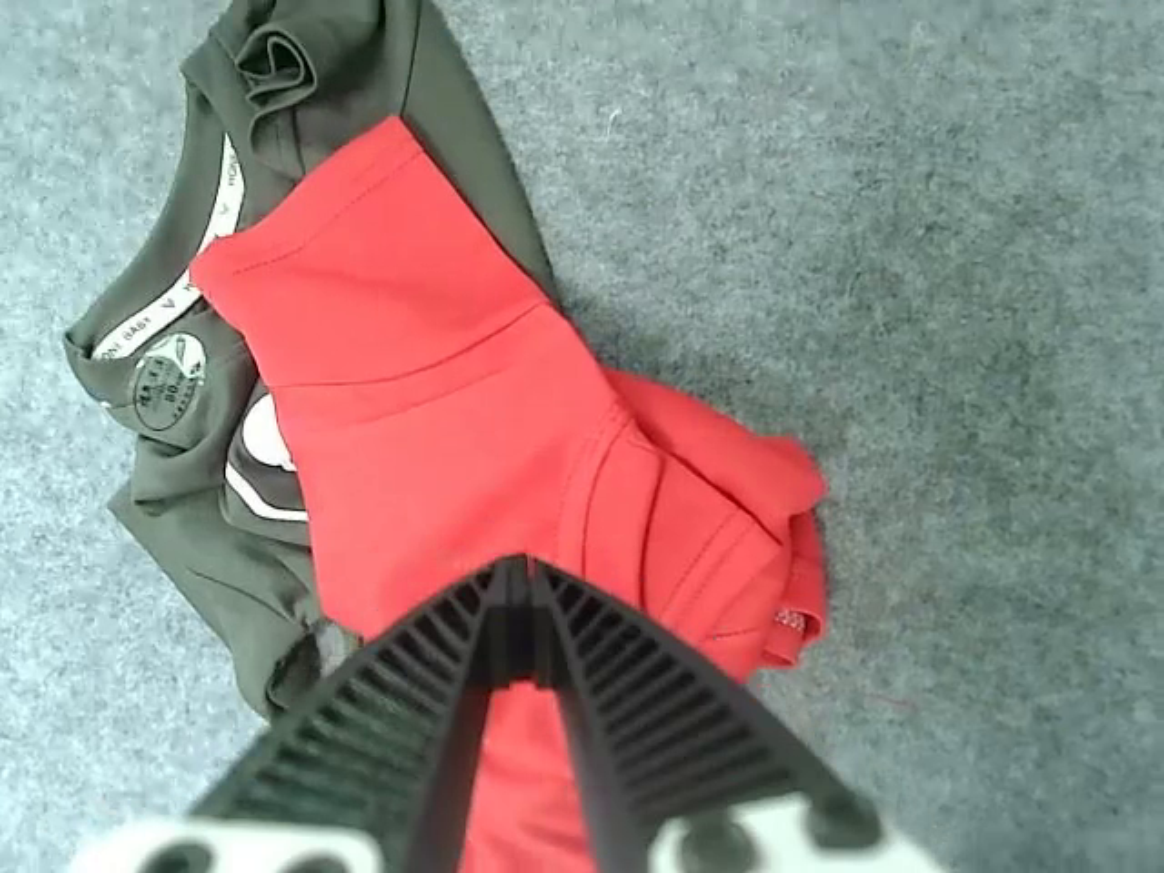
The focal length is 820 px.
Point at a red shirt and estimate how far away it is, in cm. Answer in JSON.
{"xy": [459, 431], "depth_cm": 24.8}
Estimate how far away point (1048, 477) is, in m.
0.272
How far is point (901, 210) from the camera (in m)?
0.283
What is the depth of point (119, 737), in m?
0.305
